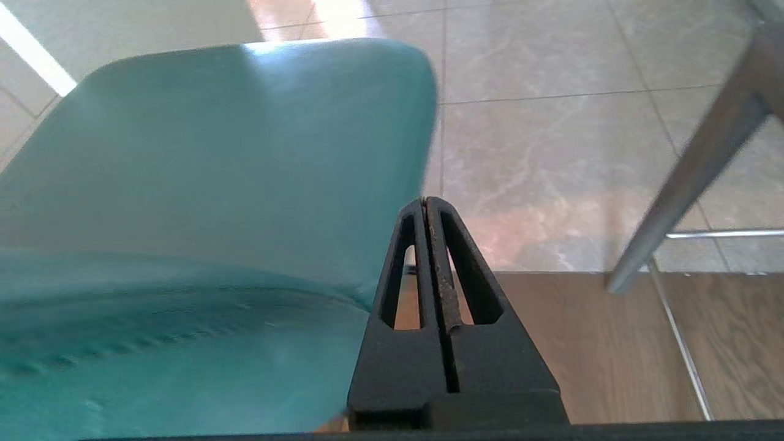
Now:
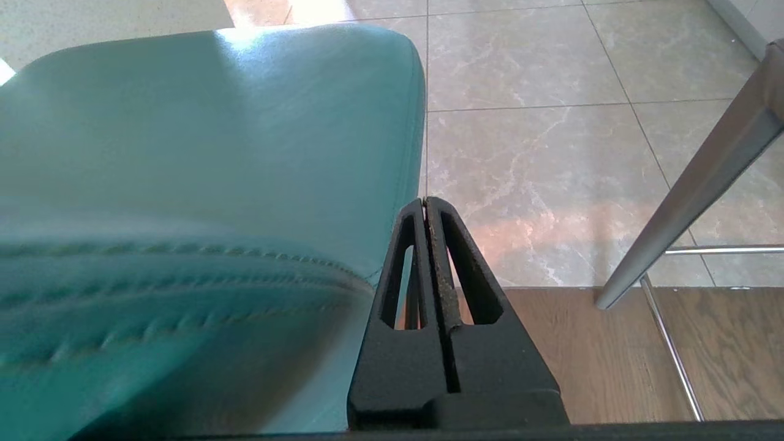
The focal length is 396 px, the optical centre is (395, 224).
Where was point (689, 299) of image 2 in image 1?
[701, 284]
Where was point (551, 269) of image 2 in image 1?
[562, 255]
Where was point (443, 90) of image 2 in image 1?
[460, 83]
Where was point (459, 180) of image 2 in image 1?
[473, 170]
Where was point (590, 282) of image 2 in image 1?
[601, 266]
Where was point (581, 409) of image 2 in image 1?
[587, 387]
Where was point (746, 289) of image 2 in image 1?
[761, 274]
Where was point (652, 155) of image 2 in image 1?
[669, 142]
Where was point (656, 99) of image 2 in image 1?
[675, 86]
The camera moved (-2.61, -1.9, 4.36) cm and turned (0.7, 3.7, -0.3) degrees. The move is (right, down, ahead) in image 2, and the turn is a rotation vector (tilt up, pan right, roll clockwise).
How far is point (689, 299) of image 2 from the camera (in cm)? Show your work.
Match in image 1: (701, 284)
Lens distortion: small
Without the rotation = (701, 284) rotated by (-0.7, -3.7, 0.3) degrees = (662, 288)
Disparity in x = 662 − 689 = -27 px
Pixels from centre = 662 − 395 = 267 px
Depth = (focal length × move right − pixels from centre × move ahead) ÷ disparity = (396 × (-2.61) − 267 × 4.36) ÷ (-27) = (-1033.56 − 1164.12) ÷ (-27) = -2197.68 ÷ (-27) = 81.4 cm
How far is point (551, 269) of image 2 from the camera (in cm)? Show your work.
Match in image 1: (562, 255)
Lens distortion: small
Without the rotation = (562, 255) rotated by (-0.7, -3.7, 0.3) degrees = (533, 260)
Disparity in x = 533 − 551 = -18 px
Pixels from centre = 533 − 395 = 138 px
Depth = (focal length × move right − pixels from centre × move ahead) ÷ disparity = (396 × (-2.61) − 138 × 4.36) ÷ (-18) = (-1033.56 − 601.68) ÷ (-18) = -1635.24 ÷ (-18) = 90.8 cm
